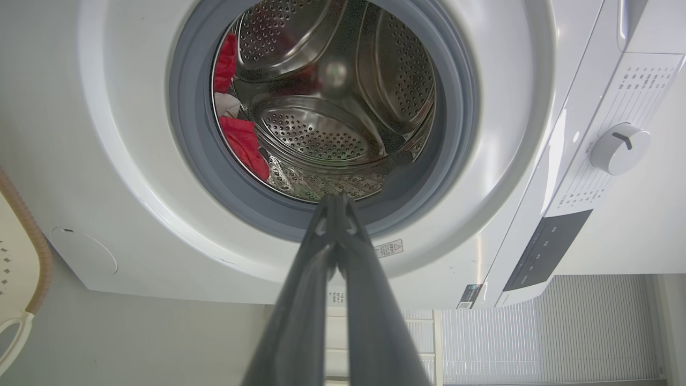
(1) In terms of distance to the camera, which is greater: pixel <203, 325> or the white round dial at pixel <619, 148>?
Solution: Pixel <203, 325>
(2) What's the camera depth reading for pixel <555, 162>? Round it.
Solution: 30 centimetres
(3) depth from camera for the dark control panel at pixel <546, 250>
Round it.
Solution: 38 centimetres
